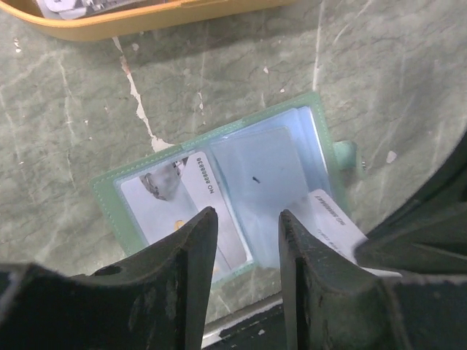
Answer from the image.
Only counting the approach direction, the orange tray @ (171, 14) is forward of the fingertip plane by 8 centimetres.
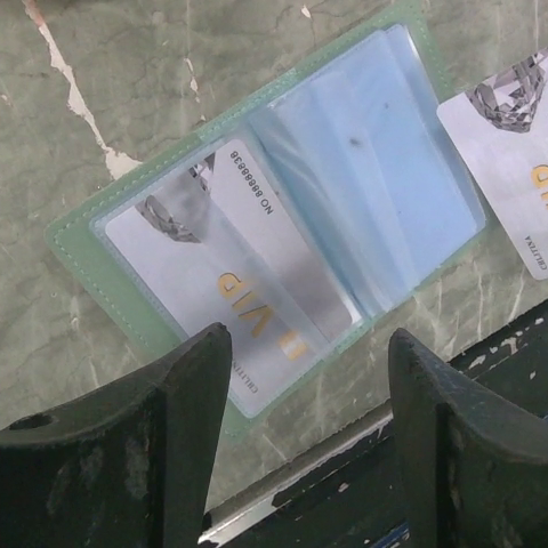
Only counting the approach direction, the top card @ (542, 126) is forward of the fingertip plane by 6 centimetres.
